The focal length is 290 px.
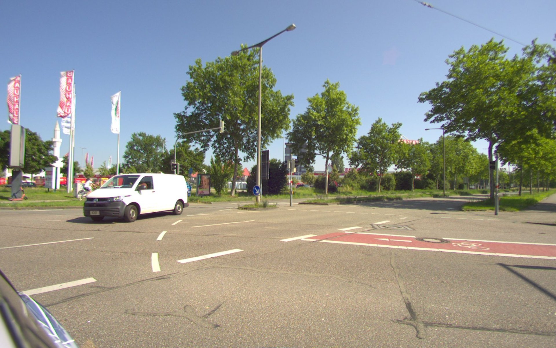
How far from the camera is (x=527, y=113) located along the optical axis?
20815mm

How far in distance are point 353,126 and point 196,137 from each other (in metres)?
17.9

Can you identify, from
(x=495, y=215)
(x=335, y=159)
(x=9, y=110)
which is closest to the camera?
(x=495, y=215)

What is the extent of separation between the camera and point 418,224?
13.3m

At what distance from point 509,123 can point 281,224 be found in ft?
59.4

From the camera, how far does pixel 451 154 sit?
66.6 m

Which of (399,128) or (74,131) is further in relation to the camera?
(399,128)

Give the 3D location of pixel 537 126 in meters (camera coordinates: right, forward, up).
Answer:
(16.80, 18.41, 2.91)

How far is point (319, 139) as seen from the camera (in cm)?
3532

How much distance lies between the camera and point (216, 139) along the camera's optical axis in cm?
2931

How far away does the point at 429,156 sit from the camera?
5740 centimetres

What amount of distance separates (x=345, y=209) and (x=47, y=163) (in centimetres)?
4301

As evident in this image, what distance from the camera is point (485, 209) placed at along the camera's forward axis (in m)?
19.7

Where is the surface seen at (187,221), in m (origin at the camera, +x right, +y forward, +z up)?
(-3.89, 13.04, -2.12)

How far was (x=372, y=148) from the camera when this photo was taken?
4715 centimetres

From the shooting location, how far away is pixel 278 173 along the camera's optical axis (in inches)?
1622

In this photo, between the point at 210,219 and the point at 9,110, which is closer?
the point at 210,219

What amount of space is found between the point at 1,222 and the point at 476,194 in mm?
63972

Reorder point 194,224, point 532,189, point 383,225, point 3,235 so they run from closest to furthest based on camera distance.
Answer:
point 3,235
point 194,224
point 383,225
point 532,189

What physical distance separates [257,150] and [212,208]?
13298 mm

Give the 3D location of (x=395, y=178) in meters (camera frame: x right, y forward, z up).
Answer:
(29.30, 69.48, -1.33)

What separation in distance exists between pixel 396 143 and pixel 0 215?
4645 centimetres

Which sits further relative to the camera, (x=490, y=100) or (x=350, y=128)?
(x=350, y=128)
